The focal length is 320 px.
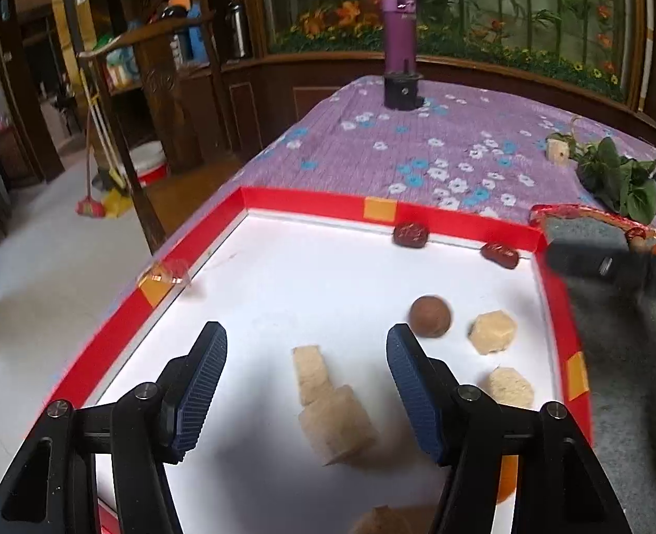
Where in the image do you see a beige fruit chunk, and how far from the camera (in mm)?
(310, 374), 139 mm

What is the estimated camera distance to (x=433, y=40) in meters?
1.069

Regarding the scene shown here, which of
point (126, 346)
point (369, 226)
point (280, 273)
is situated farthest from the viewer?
point (369, 226)

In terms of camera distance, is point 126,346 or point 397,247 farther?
point 397,247

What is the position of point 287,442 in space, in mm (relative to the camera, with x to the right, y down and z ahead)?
(-18, 84, 137)

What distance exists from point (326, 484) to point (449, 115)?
0.537 metres

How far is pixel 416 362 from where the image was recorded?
94 mm

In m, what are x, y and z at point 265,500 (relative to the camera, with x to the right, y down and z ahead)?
(-0.026, 0.105, 0.114)

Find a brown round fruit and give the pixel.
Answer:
[431, 315]

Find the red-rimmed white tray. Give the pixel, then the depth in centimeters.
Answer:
[310,205], 26.5 centimeters

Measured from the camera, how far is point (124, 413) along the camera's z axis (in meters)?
0.061

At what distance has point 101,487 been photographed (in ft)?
0.343

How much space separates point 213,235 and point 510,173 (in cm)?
33.5

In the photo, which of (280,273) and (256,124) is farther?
(256,124)

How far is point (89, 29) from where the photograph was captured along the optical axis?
1.063 meters

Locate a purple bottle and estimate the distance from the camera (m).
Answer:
[401,48], 0.483 m

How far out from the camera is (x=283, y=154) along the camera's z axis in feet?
1.186

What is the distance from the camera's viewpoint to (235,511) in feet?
0.356

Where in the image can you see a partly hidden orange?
[507,478]

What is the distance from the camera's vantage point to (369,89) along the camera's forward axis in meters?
0.575

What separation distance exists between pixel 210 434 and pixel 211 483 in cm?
2.7

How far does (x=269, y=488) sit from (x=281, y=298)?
120mm
